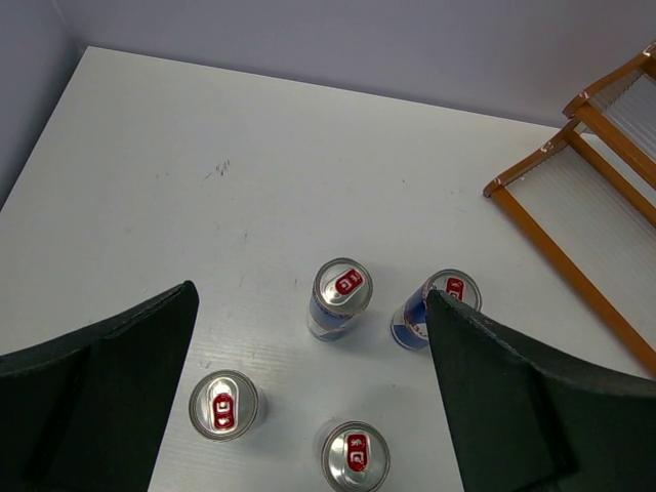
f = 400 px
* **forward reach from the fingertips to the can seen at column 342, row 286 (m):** 0.115
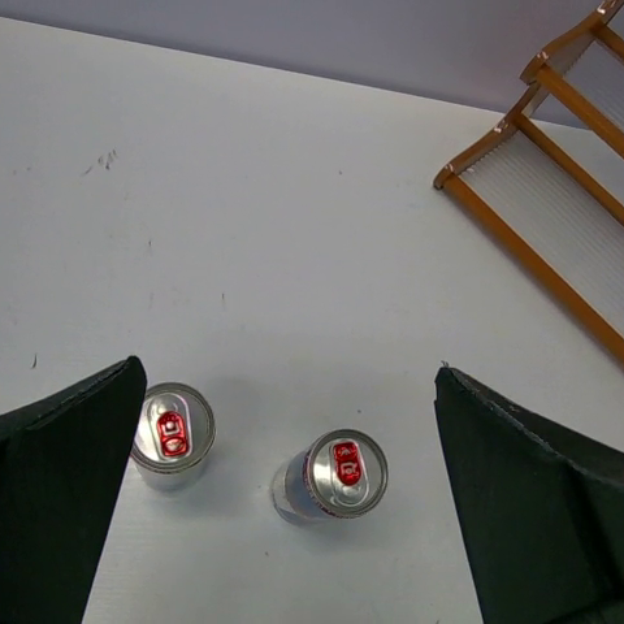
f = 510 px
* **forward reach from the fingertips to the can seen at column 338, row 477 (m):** 0.036
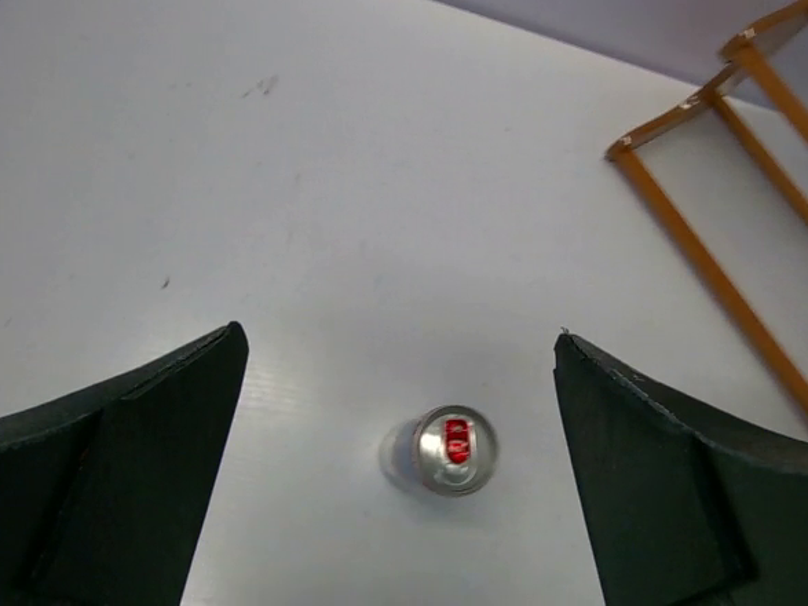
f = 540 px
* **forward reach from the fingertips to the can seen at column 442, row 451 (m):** 0.040
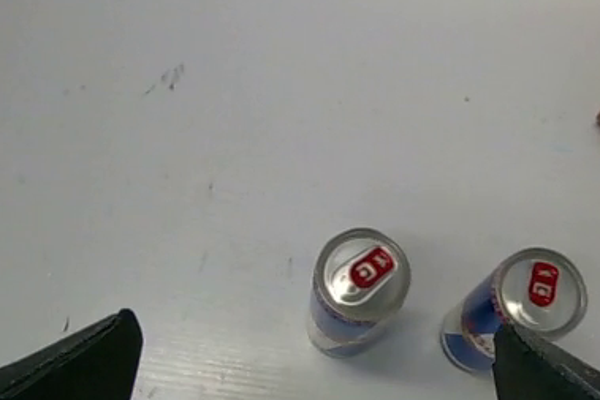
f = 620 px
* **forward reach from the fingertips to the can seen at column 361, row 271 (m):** 0.125
